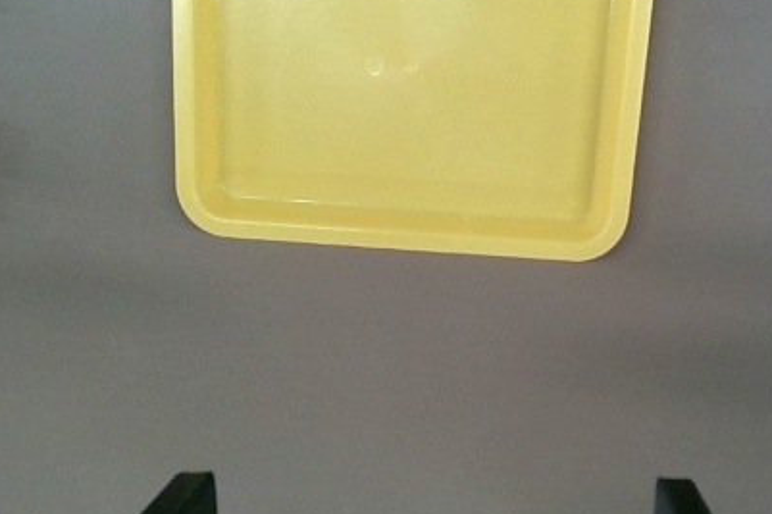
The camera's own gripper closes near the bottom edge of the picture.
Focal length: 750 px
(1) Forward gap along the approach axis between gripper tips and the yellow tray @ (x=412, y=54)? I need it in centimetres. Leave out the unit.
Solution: 40.9
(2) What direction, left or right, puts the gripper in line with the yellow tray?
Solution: left
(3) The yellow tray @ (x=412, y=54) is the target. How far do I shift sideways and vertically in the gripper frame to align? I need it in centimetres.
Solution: 4.4 left, 13.7 up
